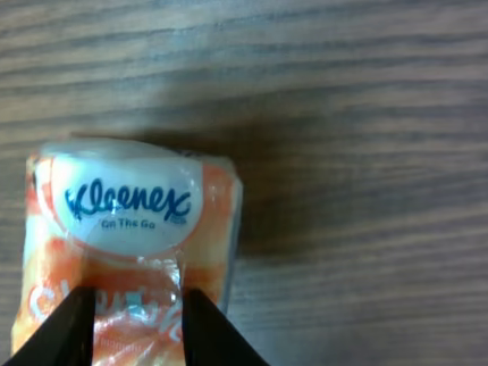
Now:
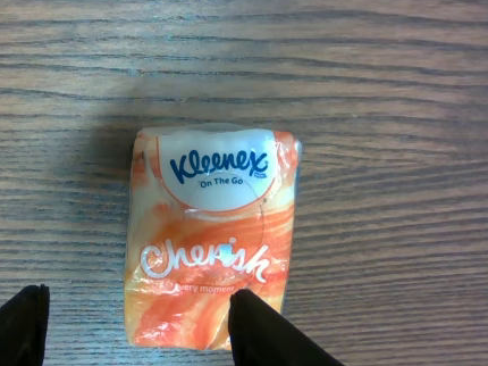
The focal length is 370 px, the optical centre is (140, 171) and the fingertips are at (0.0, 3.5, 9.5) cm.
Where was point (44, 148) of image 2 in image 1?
out of view
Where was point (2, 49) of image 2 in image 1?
out of view
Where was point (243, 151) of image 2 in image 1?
[160, 188]
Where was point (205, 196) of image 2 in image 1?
[108, 237]
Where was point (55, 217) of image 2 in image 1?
out of view
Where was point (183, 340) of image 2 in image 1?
out of view
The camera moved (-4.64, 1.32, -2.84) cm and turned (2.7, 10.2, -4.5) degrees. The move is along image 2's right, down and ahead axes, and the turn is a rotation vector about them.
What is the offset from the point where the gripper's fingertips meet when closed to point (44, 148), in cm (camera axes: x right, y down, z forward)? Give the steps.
Same point in image 1: out of view, so can't triangulate
Estimated depth: about 14.0 cm
Right of the camera = (x - centre x) * depth / focal length = (44 - 140) * 14.0 / 370 = -3.6 cm
Down from the camera = (y - centre y) * depth / focal length = (148 - 171) * 14.0 / 370 = -0.9 cm
From the fingertips = (right, down, depth) - fingertips = (-3.6, -0.9, 14.0) - (0.0, 3.5, 9.5) = (-3.6, -4.4, 4.5) cm
Would closing now pinch that exact spot? no
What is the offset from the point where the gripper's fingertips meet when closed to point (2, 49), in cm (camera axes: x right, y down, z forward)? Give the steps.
Same point in image 1: out of view, so can't triangulate
Estimated depth: about 13.5 cm
Right of the camera = (x - centre x) * depth / focal length = (2 - 140) * 13.5 / 370 = -5.0 cm
Down from the camera = (y - centre y) * depth / focal length = (49 - 171) * 13.5 / 370 = -4.5 cm
From the fingertips = (right, down, depth) - fingertips = (-5.0, -4.5, 13.5) - (0.0, 3.5, 9.5) = (-5.0, -8.0, 4.0) cm
Would closing now pinch that exact spot? no
